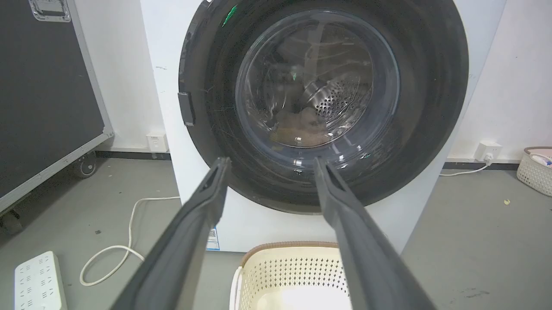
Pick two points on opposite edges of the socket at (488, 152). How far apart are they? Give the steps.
Real size: about 11.1 cm
Opposite edges: (477, 147), (498, 157)
Size in pixels = sqrt((498 - 477)^2 + (157 - 147)^2) = 23 px
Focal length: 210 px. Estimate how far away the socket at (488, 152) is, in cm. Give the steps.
Depth = focal length * real size / size in pixels = 210 * 11.1 / 23 = 101.3 cm
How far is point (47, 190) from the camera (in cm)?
89.8
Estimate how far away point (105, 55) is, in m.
0.890
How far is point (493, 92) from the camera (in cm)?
89.8
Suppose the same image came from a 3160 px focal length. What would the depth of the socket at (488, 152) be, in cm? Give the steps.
Depth = focal length * real size / size in pixels = 3160 * 11.1 / 23 = 1525.0 cm
